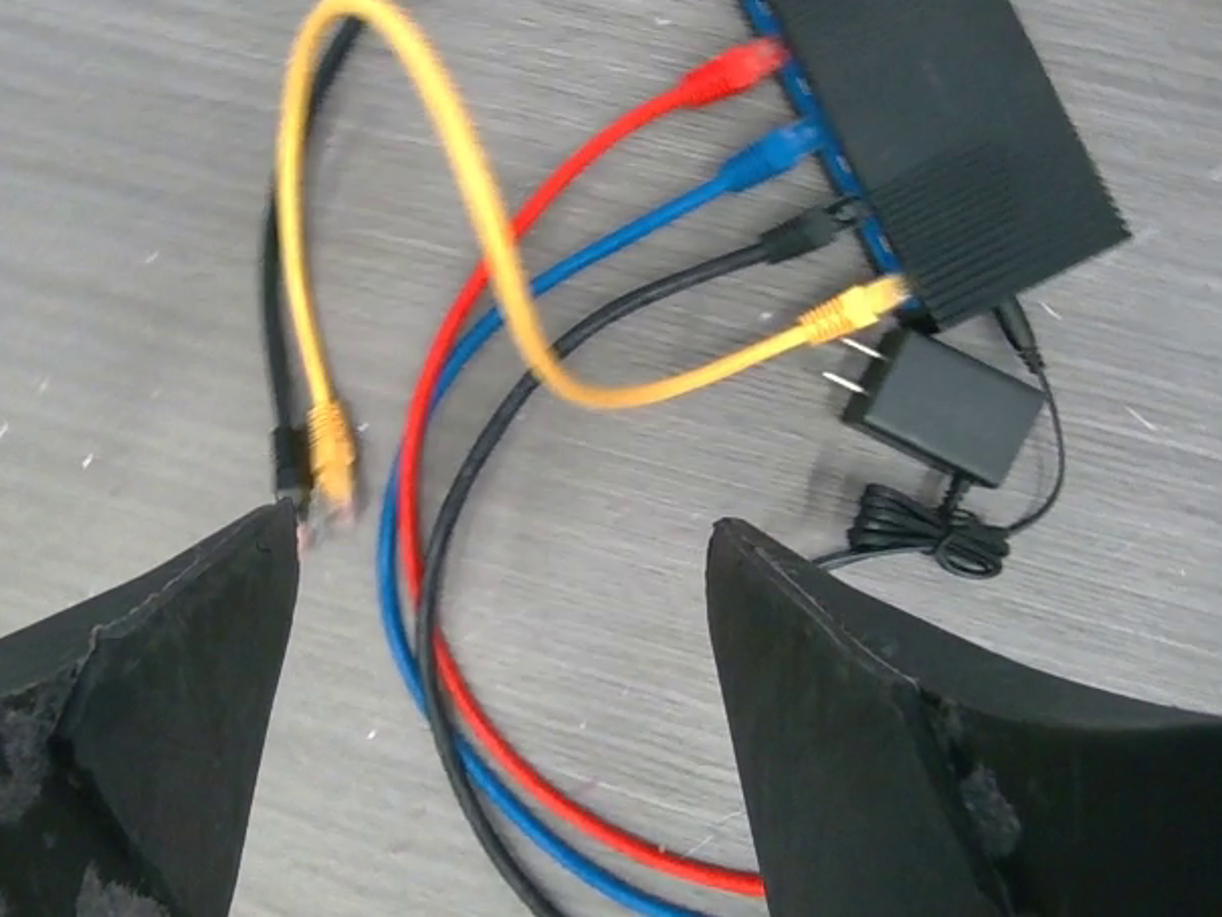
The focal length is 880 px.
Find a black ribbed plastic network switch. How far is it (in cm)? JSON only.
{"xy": [930, 93], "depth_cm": 27.0}
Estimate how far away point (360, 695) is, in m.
0.315
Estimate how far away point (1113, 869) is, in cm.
5.3
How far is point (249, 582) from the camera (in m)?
0.125
